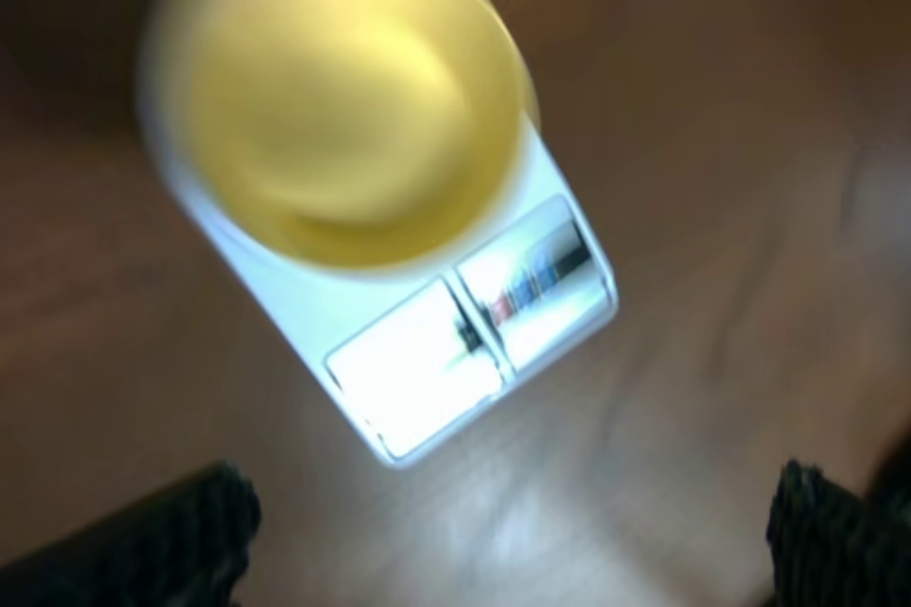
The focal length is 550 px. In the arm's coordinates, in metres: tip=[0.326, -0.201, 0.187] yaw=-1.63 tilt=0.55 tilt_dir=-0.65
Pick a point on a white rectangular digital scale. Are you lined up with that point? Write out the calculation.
White rectangular digital scale: pixel (420, 338)
Going straight down, the gripper lands at: (396, 372)
Offset right in the picture ≈ 0.011 m
Offset up in the picture ≈ 0.017 m
Picture right, in the arm's axes = (cos(yaw), sin(yaw)) = (cos(-1.63), sin(-1.63)) = (-0.059, -0.998)
Picture up, in the arm's axes = (-sin(yaw), cos(yaw)) = (0.998, -0.059)
Move = offset right × picture right + offset up × picture up = 0.011 × (-0.059, -0.998) + 0.017 × (0.998, -0.059) = (0.016, -0.012) m
Target = tip + move = (0.326, -0.201) + (0.016, -0.012) = (0.342, -0.213) m
Length of the move = √(0.016² + (-0.012)²) = 0.02000 m
Lined up (within 0.02 m)? 0.02000 ≥ 0.02, so no
